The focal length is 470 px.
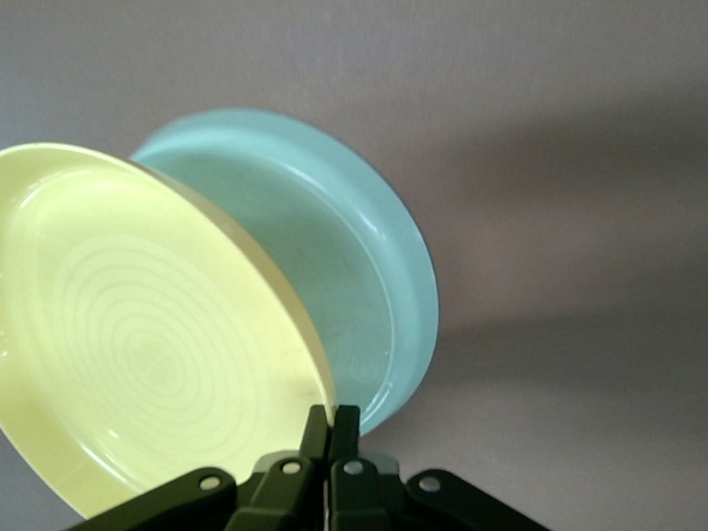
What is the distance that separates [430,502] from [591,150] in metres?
0.133

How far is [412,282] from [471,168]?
0.052 m

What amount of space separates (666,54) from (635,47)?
10 mm

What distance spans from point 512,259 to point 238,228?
0.361 ft

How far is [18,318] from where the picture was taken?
8.01 inches

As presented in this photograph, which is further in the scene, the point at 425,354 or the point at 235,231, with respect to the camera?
the point at 425,354

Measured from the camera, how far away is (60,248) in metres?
0.183

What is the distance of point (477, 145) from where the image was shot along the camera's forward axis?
177mm

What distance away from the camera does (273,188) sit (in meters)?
0.188

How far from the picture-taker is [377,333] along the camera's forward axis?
7.94 inches

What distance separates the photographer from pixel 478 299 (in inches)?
7.83

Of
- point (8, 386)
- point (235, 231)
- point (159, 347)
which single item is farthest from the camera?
point (8, 386)

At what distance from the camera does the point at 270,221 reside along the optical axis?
0.191 m

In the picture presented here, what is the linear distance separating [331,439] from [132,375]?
0.108 meters

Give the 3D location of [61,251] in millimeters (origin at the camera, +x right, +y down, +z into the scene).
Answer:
(-114, -6, 184)

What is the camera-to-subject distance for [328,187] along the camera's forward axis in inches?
7.23

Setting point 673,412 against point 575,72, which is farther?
point 673,412

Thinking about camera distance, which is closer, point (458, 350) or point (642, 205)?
point (642, 205)

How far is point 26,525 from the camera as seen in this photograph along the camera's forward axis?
1.264 ft

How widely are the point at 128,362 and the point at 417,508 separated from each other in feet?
0.470

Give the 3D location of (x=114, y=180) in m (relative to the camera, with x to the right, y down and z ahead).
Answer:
(-0.083, -0.029, 0.162)

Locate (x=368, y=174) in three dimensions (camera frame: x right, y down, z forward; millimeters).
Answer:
(6, -37, 189)

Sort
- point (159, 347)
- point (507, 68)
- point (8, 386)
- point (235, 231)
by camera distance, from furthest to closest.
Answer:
point (8, 386) > point (159, 347) > point (507, 68) > point (235, 231)
